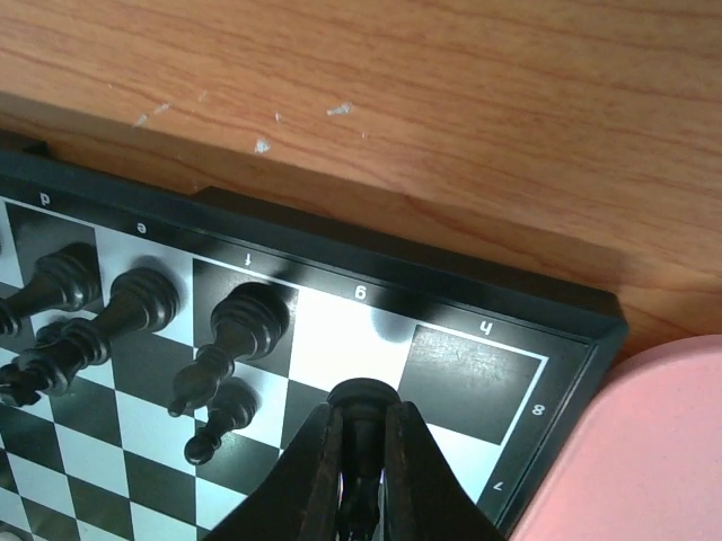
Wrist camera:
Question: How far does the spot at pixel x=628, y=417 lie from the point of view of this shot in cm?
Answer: I'd estimate 11.8cm.

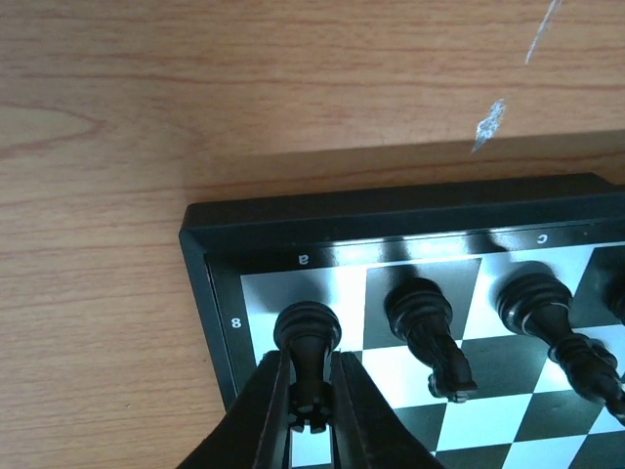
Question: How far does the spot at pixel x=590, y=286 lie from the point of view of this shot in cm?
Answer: I'd estimate 11.1cm.

